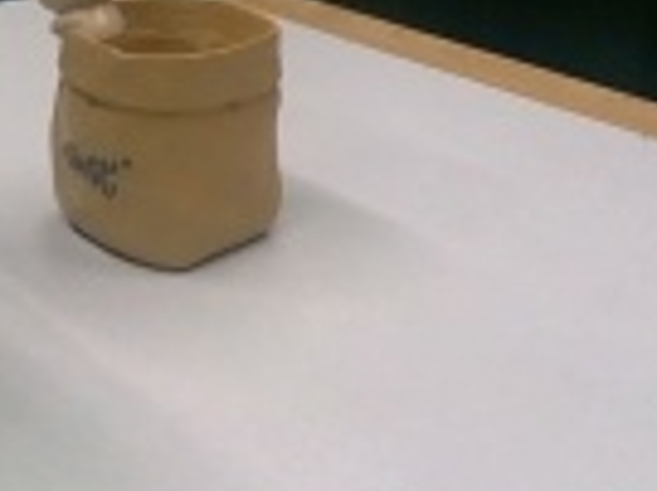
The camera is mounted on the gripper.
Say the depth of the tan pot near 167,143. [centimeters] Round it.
34 cm
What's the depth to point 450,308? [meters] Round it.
0.35 m
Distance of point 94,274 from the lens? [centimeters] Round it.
36 cm
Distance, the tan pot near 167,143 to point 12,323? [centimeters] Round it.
7 cm
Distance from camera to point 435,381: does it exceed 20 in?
no
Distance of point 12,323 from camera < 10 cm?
no
